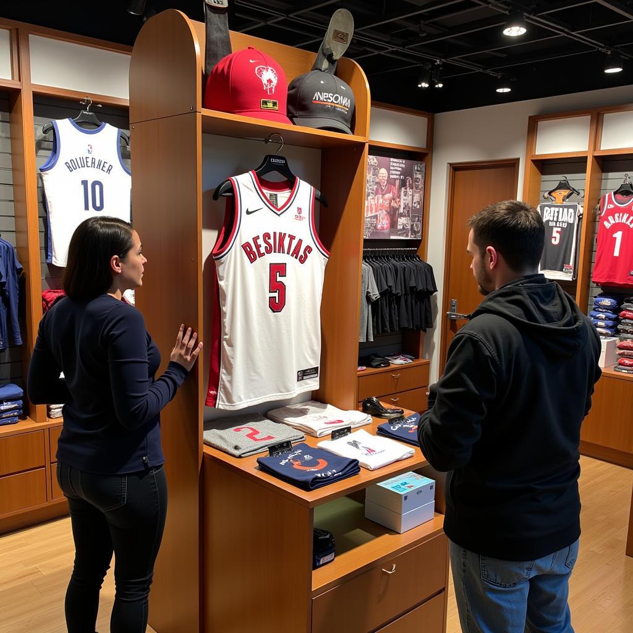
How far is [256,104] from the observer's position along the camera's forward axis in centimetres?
219

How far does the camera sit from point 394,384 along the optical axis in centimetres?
548

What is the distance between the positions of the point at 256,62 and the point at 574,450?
162 centimetres

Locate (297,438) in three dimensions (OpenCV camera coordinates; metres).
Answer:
(-0.08, 0.47, 2.36)

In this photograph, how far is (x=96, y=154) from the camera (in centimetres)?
372

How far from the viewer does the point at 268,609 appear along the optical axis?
2.04 m

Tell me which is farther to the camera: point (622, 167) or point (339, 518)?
point (622, 167)

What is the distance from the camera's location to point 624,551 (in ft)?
11.2

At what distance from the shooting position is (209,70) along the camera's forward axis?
2.25 meters

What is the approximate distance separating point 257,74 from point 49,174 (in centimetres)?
195

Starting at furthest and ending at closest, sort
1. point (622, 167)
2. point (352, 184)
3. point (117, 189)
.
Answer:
point (622, 167)
point (117, 189)
point (352, 184)

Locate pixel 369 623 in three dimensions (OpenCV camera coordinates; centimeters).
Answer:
(19, 107, 214)

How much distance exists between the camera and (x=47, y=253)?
3639 millimetres

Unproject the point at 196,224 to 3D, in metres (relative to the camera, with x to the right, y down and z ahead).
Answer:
(-0.41, -0.32, 2.10)

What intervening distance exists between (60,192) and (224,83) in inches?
73.8

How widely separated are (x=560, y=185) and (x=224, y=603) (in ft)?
14.2

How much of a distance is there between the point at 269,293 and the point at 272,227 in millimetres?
258

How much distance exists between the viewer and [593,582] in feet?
10.1

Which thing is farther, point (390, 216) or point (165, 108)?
point (390, 216)

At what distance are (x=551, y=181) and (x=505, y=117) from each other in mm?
690

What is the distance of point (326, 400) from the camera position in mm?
2869

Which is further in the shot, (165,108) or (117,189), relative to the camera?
(117,189)

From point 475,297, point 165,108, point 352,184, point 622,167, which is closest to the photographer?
point 165,108
